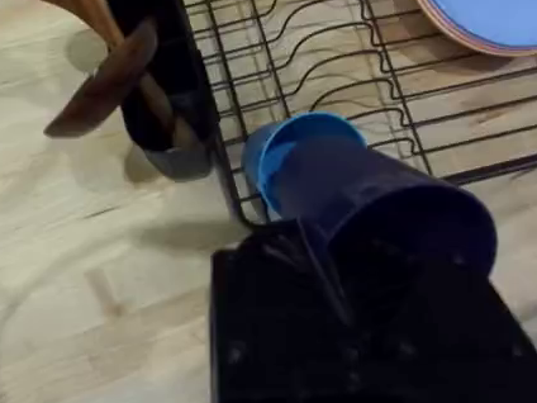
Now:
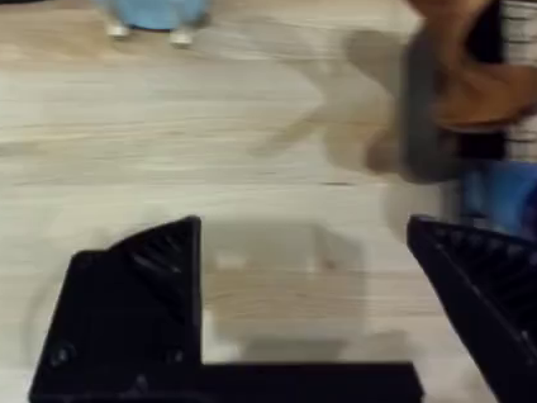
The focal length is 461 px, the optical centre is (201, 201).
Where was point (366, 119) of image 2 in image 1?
[115, 128]
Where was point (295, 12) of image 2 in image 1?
[0, 33]
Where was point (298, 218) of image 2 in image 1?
[67, 268]
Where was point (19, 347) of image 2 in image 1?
out of view
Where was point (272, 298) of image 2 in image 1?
[63, 374]
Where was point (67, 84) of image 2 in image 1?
out of view
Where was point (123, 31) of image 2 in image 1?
out of view
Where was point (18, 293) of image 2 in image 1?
out of view
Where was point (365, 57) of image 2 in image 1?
[94, 60]
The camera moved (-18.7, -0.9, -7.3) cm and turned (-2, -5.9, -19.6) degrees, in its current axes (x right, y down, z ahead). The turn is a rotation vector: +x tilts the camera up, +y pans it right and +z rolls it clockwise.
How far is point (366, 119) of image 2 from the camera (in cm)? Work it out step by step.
Match in image 1: (115, 128)
Lens distortion: small
With the camera's turn undone = (115, 128) rotated by (2, 5.9, 19.6) degrees = (194, 96)
Shift in x = 194 − 366 = -172 px
Pixels from centre = 194 − 201 = -7 px
Depth = (focal length × move right − pixels from centre × move ahead) ÷ shift = (461 × (-18.7) − (-7) × (-7.3)) ÷ (-172) = (-8620.7 − 51.1) ÷ (-172) = -8671.8 ÷ (-172) = 50.4 cm
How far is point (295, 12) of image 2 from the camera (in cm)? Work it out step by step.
Match in image 1: (0, 33)
Lens distortion: small
With the camera's turn undone = (0, 33) rotated by (2, 5.9, 19.6) degrees = (119, -29)
Shift in x = 119 − 295 = -176 px
Pixels from centre = 119 − 201 = -82 px
Depth = (focal length × move right − pixels from centre × move ahead) ÷ shift = (461 × (-18.7) − (-82) × (-7.3)) ÷ (-176) = (-8620.7 − 598.6) ÷ (-176) = -9219.3 ÷ (-176) = 52.4 cm
